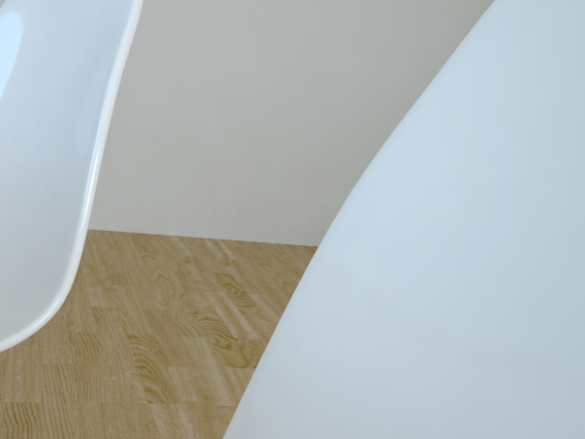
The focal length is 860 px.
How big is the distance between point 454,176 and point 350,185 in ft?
11.3

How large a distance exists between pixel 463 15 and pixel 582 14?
362cm

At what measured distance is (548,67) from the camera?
385mm

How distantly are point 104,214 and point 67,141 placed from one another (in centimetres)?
258

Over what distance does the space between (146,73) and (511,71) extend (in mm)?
3194

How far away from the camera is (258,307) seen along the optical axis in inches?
111

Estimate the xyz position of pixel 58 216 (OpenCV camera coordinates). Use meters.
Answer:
(-0.26, 0.00, 0.99)

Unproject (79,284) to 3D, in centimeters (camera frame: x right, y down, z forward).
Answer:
(-68, 20, 279)

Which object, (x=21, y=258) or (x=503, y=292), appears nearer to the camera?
(x=503, y=292)

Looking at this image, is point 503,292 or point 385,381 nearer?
point 503,292

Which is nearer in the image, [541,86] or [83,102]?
[541,86]

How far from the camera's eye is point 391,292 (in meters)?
0.43

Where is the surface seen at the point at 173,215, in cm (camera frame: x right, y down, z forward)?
(-50, -2, 365)

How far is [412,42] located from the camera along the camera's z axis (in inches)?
149

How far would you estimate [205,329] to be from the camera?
2.54 metres

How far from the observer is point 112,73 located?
3.18ft

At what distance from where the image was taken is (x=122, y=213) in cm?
358

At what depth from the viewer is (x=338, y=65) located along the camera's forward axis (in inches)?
146

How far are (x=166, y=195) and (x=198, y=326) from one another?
45.6 inches

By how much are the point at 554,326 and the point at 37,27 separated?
3.14 feet

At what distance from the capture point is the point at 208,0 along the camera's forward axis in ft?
11.4

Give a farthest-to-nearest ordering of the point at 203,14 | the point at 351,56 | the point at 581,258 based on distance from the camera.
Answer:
the point at 351,56, the point at 203,14, the point at 581,258

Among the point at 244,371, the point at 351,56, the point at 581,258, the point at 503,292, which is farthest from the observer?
the point at 351,56
